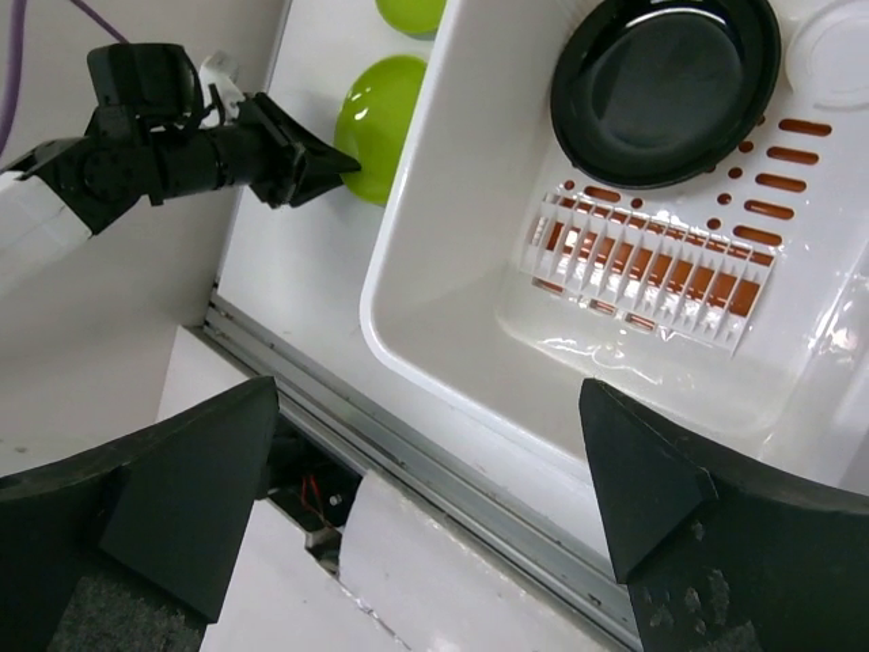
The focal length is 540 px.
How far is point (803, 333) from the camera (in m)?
0.343
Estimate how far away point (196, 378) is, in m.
0.755
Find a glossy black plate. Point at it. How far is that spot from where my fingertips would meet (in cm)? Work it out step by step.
Where the fingertips would meet: at (425, 390), depth ≈ 14.9 cm
Glossy black plate: at (664, 82), depth ≈ 37.0 cm
Forward = object depth - fingertip depth = 37.0 - 14.9 = 22.1 cm
Right of the fingertips ≈ 15.9 cm
Down from the fingertips ≈ -18.7 cm
Distance = √(forward² + right² + down²) = √(22.1² + 15.9² + (-18.7)²) = 33.0 cm
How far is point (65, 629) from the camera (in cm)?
7.2
